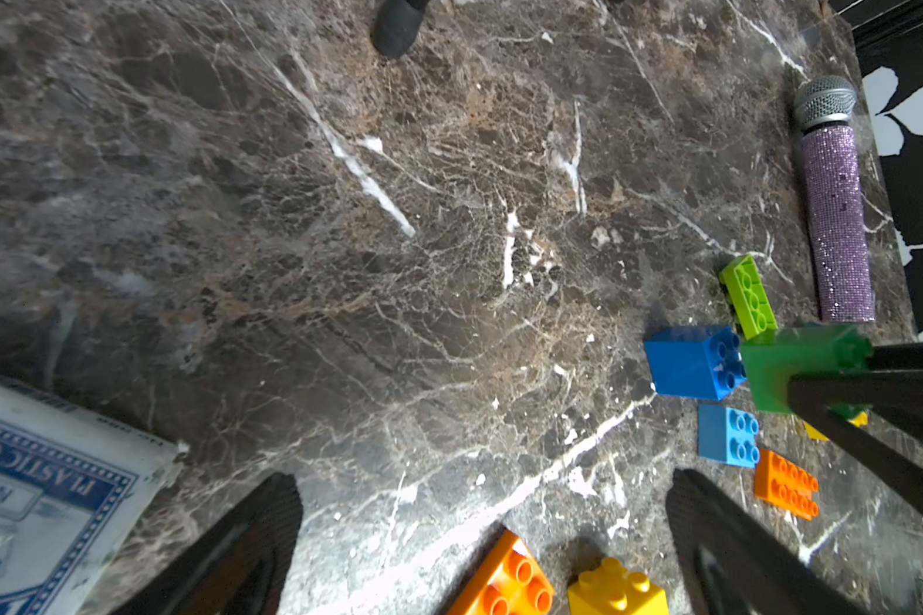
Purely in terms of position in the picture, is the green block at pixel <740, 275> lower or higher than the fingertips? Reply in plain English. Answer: In the picture, the green block at pixel <740, 275> appears higher than the fingertips.
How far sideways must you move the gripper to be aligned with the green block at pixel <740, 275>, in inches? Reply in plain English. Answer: 8.0in right to line up with the green block at pixel <740, 275>.
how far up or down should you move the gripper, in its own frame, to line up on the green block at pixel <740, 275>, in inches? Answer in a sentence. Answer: The up/down offset of the green block at pixel <740, 275> from the tool axis, in the tool frame, is 2.2in down.
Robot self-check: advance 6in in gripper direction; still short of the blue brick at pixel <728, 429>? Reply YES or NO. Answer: NO
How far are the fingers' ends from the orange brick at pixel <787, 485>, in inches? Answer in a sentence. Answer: The fingertips are 12.6in from the orange brick at pixel <787, 485>.
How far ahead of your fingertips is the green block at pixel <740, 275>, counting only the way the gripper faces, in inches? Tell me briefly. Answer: Roughly 8.1in.
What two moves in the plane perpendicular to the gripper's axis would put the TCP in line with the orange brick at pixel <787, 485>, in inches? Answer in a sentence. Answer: In the end effector's frame, pointing the fingers straight at the orange brick at pixel <787, 485> calls for a shift of 9.1in right and 7.2in down.
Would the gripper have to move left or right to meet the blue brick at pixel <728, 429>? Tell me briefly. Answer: The blue brick at pixel <728, 429>? right.
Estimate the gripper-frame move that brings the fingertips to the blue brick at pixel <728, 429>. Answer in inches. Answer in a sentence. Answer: In the gripper's frame, the offset from the fingertips to the blue brick at pixel <728, 429> is 6.2in right, 4.4in down and 4.5in forward.
